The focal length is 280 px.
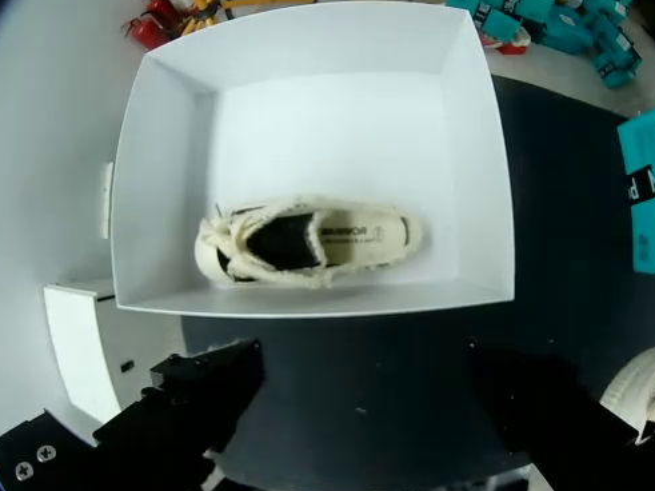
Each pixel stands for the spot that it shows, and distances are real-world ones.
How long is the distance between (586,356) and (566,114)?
417 mm

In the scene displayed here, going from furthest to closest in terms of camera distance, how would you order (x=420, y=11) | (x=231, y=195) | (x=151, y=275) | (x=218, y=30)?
(x=231, y=195), (x=151, y=275), (x=218, y=30), (x=420, y=11)

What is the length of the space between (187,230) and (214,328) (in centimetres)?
14.2

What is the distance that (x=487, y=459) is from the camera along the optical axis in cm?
31.6

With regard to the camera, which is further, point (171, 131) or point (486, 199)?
point (171, 131)

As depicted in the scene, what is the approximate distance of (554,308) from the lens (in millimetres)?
307

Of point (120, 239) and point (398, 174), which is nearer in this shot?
point (120, 239)

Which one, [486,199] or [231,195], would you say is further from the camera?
[231,195]

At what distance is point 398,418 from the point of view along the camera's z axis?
13.17 inches

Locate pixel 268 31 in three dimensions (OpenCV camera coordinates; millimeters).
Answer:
(-75, -239, 246)

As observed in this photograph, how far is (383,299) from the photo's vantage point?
0.245m

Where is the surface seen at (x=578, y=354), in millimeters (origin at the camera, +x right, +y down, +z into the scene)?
(403, 183, 298)

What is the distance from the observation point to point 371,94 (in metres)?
0.335

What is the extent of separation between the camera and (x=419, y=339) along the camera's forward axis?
1.088 feet

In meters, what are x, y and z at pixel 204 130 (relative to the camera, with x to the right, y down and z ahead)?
(-0.184, -0.167, 0.362)

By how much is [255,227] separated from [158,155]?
0.590 feet

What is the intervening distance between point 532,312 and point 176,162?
542 mm

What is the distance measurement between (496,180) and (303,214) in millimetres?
188

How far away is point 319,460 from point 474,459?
0.840ft

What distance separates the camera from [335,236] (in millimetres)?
318

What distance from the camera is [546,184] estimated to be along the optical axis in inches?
12.16

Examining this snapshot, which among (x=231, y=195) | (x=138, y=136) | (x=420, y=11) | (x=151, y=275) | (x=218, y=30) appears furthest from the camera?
(x=231, y=195)

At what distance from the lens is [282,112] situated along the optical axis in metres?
0.348
